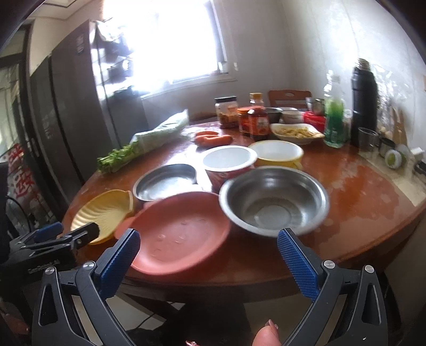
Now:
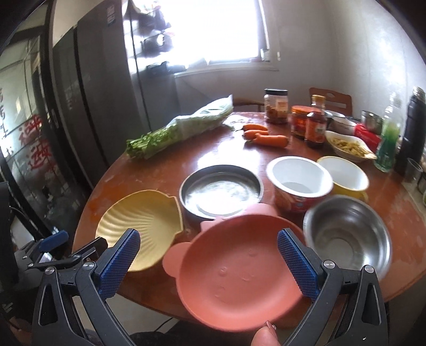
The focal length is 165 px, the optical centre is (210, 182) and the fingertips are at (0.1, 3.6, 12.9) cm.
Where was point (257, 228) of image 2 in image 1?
[189, 203]
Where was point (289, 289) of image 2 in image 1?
[211, 242]
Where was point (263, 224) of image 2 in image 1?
[194, 199]
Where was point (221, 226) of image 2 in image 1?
[159, 204]
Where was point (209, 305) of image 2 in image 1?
[146, 260]
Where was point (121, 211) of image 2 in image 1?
[92, 208]
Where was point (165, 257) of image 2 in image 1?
[116, 229]
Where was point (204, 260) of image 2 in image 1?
[145, 231]
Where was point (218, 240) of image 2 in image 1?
[157, 215]
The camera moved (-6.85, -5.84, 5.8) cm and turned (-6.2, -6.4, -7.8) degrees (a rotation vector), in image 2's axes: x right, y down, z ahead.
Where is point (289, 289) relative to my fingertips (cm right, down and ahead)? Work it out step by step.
In image 1: (211, 242)
Lens distortion: too large to triangulate
Depth ≈ 13.0 cm
Right of the camera ≈ 8.2 cm
Down from the camera ≈ 11.3 cm
From the fingertips = (right, down, depth) − fingertips = (8.2, 11.3, 13.0) − (0.1, 3.6, 12.9) = (8.1, 7.7, 0.1) cm
Between the fingers? no
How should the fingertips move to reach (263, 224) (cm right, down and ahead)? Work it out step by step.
In image 1: (194, 199)
Lens distortion: too large to triangulate
Depth ≈ 20.3 cm
Right of the camera ≈ 6.9 cm
Down from the camera ≈ 5.5 cm
From the fingertips = (right, down, depth) − fingertips = (6.9, 5.5, 20.3) − (0.1, 3.6, 12.9) = (6.8, 1.9, 7.4) cm
Between the fingers? no
